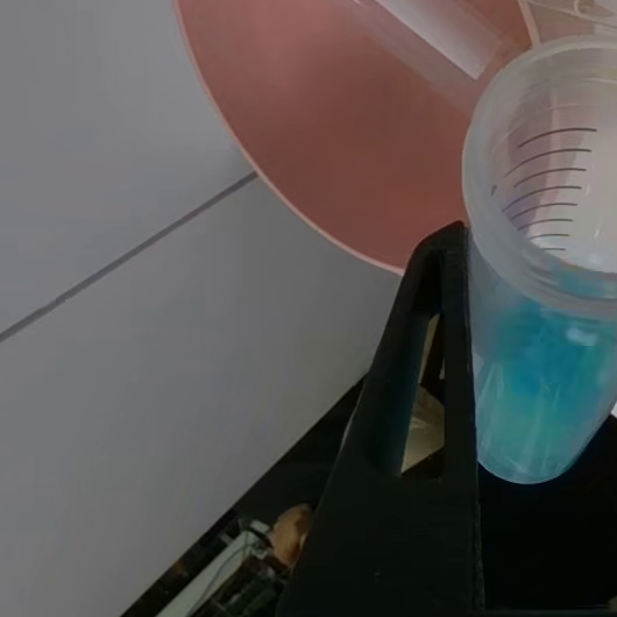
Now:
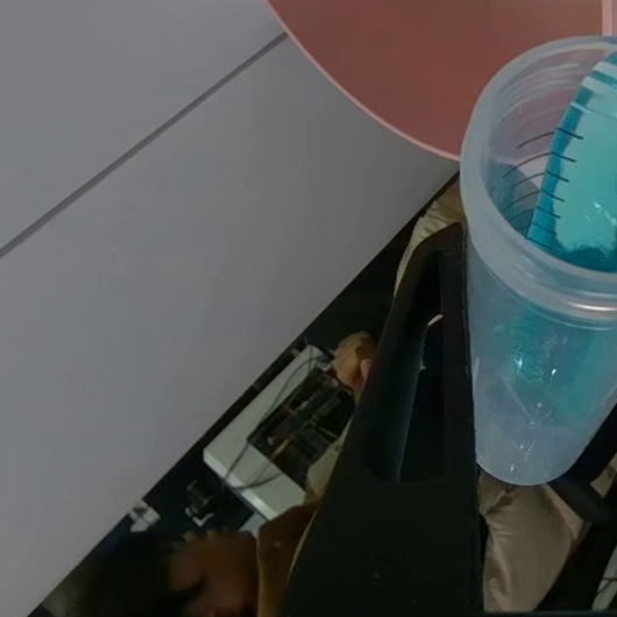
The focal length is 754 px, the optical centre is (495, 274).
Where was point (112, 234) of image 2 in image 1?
[48, 370]
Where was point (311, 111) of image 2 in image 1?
[264, 257]
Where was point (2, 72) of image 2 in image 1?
out of view
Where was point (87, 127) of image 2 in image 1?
[38, 255]
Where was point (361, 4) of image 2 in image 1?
[320, 133]
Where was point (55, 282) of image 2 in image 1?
out of view
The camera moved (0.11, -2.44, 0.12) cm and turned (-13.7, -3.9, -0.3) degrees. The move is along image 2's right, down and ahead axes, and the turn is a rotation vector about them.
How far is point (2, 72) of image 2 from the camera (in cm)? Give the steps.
Match in image 1: out of view, so can't triangulate
Depth: about 28.5 cm
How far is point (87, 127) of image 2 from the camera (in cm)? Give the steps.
Match in image 1: (38, 255)
Lens distortion: small
Without the rotation = (38, 255) rotated by (13.7, 3.9, 0.3) degrees = (92, 72)
Shift in y = 72 - 127 = -55 px
Pixels from centre = 72 - 274 = -202 px
Depth = (focal length * move down - pixels from centre * move ahead) / shift = (754 * (-2.44) - (-202) * 0.12) / (-55) = (-1839.76 - (-24.24)) / (-55) = -1815.52 / (-55) = 33.0 cm
